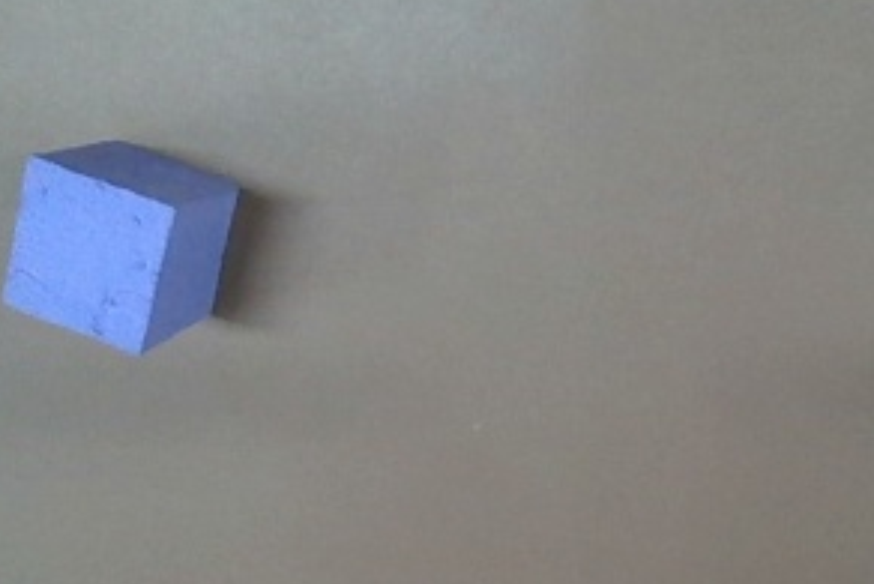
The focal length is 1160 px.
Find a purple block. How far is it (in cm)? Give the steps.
Location: (118, 247)
Opposite edges: (20, 223), (218, 268)
Apparent span = √((218 - 20)² + (268 - 223)²) = 203 px
True span ≈ 7.7 cm
Depth = focal length · true span / apparent span = 1160 · 7.7 / 203 = 44.0 cm
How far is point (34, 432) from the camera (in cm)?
52.9
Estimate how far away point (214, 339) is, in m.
0.500
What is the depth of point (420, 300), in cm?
47.9
